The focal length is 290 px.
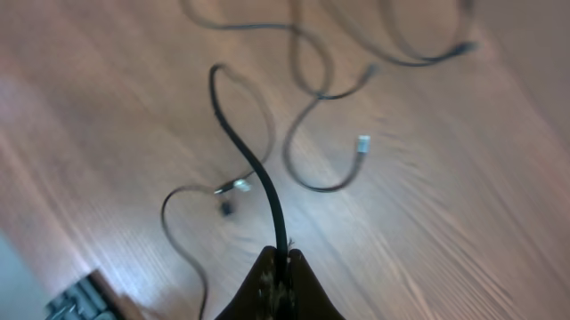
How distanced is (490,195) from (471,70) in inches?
8.63

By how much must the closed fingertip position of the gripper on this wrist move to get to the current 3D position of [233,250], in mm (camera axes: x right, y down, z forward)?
(-76, 99, 332)

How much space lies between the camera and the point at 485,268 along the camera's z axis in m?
0.479

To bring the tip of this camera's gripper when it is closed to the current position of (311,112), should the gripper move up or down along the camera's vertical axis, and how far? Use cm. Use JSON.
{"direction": "up", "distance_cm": 11.0}

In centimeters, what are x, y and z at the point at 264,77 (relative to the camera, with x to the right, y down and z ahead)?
(-3.4, -13.0, 45.3)

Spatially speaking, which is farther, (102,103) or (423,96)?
(423,96)

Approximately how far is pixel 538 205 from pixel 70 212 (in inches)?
29.53

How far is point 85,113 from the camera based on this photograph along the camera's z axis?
413mm

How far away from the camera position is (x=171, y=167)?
1.390 feet

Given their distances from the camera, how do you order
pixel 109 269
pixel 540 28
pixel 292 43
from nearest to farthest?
pixel 109 269 < pixel 292 43 < pixel 540 28

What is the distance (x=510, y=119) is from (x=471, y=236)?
221 millimetres

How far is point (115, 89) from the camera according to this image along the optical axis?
0.421 m

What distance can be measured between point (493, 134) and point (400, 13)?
0.873ft

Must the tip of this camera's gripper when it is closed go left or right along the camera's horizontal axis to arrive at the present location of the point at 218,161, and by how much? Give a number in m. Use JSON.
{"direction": "left", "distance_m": 0.100}

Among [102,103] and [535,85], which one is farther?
[535,85]

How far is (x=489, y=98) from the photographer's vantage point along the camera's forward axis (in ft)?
1.655

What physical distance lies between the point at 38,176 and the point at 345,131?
449 millimetres

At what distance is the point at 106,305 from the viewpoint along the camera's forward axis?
375mm

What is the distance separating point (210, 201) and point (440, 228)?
1.220ft

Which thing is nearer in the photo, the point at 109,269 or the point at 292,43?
the point at 109,269

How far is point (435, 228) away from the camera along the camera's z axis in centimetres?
47.2

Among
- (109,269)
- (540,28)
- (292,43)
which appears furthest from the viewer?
(540,28)

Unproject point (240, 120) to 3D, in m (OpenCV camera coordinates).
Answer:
(-0.069, -0.061, 0.443)

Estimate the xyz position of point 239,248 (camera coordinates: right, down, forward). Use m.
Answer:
(-0.069, 0.131, 0.428)

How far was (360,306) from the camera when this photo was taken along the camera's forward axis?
44.6cm

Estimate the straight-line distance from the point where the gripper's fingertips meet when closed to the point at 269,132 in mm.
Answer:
361

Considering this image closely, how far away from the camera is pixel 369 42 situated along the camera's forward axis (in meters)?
0.481
